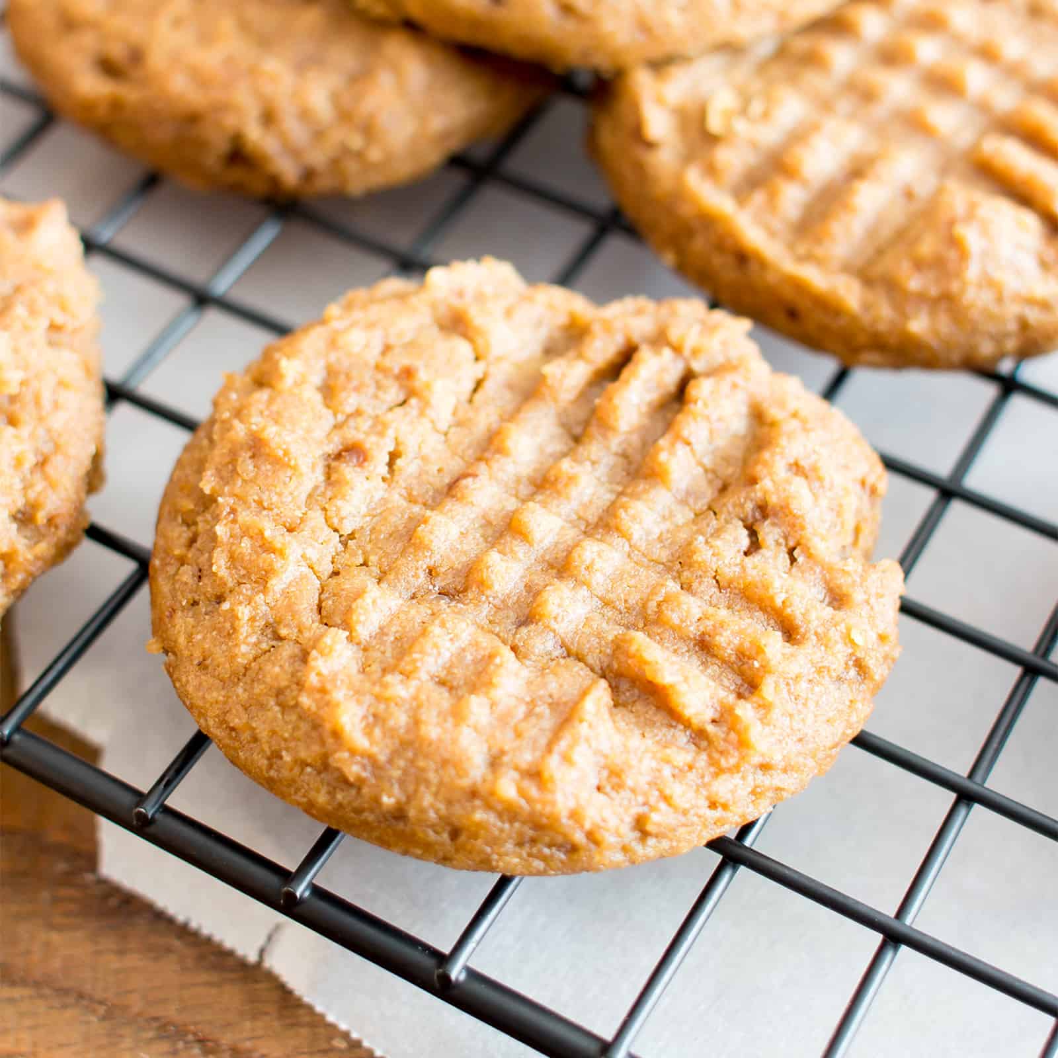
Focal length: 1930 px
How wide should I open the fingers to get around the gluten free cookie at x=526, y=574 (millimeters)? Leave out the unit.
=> 63
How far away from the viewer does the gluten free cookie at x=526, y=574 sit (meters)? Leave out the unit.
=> 0.163
